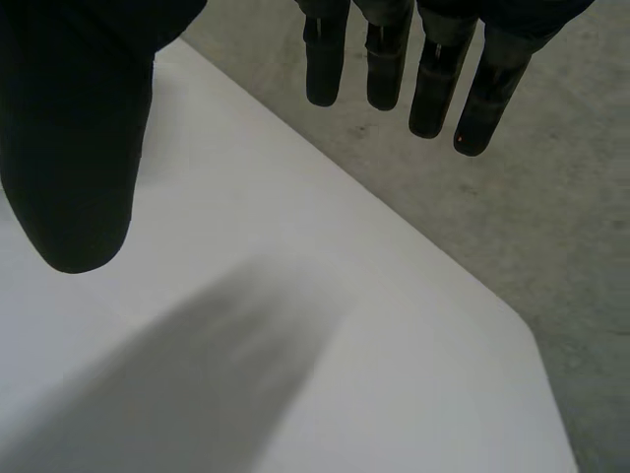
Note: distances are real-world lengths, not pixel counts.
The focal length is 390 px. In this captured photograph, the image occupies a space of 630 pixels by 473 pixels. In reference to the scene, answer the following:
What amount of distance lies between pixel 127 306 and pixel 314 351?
0.447ft

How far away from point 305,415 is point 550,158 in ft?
1.841

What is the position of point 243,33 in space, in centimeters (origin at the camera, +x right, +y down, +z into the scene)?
(-12.3, -36.4, 70.1)

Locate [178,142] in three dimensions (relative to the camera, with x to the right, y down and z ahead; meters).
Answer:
(-0.149, -0.102, 0.433)

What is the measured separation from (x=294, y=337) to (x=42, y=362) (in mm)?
160

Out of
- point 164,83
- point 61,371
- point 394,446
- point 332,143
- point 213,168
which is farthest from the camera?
point 332,143

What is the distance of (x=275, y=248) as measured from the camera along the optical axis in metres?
0.366

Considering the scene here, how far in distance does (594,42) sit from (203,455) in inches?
26.65

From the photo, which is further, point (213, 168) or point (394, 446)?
point (213, 168)

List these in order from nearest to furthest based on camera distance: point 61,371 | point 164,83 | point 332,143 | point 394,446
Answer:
1. point 61,371
2. point 394,446
3. point 164,83
4. point 332,143

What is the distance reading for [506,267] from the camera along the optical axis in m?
0.665

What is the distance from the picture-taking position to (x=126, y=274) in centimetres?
24.9

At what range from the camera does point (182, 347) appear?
0.230 m

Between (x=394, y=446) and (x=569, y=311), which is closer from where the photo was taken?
(x=394, y=446)

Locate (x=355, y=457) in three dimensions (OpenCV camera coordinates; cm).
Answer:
(2.8, 14.1, 24.3)

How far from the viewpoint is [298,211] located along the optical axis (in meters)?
0.460

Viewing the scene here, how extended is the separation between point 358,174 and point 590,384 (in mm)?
550

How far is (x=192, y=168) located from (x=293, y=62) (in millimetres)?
379

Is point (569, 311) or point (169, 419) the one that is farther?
point (569, 311)

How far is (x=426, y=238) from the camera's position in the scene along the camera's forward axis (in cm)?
69.2

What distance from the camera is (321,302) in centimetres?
34.5

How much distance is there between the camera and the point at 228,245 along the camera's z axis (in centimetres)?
33.1

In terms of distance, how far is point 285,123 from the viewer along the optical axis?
0.720 metres
